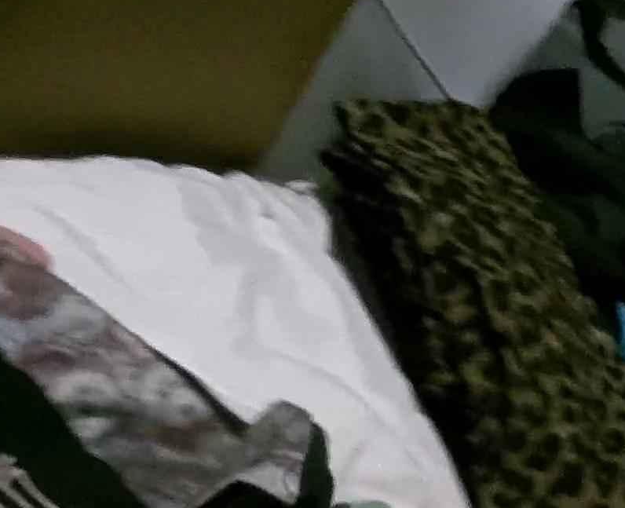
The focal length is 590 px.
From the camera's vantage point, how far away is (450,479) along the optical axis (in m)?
0.297

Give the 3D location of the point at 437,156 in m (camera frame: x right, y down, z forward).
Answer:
(0.090, -0.073, 0.416)

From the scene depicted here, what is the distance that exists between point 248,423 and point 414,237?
0.465 feet

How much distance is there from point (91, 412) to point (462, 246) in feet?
0.731

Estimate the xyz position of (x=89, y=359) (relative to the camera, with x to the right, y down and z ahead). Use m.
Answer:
(-0.103, 0.045, 0.252)

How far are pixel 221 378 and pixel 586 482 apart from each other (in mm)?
215

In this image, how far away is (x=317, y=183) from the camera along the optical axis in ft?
1.509

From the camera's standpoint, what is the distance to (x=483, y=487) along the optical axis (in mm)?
277

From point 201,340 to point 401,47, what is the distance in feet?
0.883

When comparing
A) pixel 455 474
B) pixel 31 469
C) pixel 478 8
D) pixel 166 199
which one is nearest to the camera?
pixel 31 469

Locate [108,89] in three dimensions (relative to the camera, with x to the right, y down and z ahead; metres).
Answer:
(-0.128, -0.110, 0.349)

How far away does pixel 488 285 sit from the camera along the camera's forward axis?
0.316 meters

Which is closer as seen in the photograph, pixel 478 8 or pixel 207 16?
pixel 207 16

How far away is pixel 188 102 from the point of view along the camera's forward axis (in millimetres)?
379

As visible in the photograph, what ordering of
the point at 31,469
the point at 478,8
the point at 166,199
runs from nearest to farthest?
the point at 31,469
the point at 166,199
the point at 478,8

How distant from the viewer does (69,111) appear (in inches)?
13.81

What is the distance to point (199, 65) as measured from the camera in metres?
0.359

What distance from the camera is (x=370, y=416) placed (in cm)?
30.7

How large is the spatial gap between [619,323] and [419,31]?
0.970 feet

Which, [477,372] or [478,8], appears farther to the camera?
[478,8]

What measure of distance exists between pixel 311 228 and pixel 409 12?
181 millimetres

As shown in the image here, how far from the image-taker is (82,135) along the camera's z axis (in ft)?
1.207

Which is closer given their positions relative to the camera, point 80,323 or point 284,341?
point 80,323
